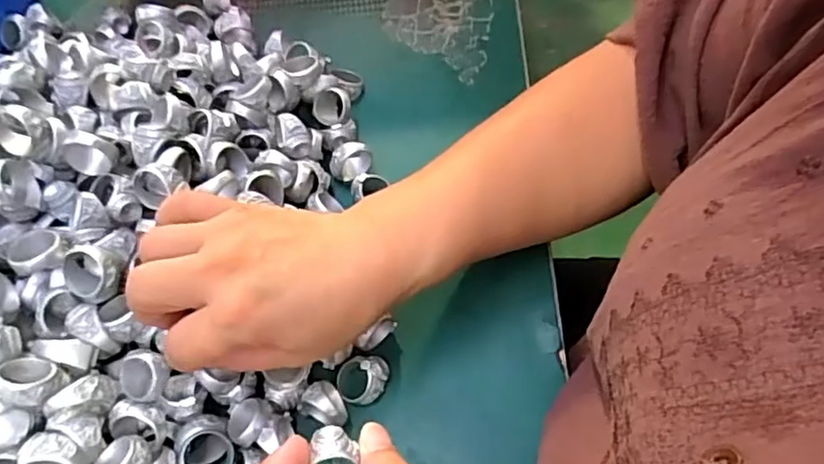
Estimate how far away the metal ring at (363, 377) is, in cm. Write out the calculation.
Edges: (335, 380), (389, 380)
Real size: about 2.9 cm
Size in the image = 389 - 335 = 54 px
Focal length: about 610 px
Depth = focal length * real size / size in the image = 610 * 2.9 / 54 = 32.8 cm
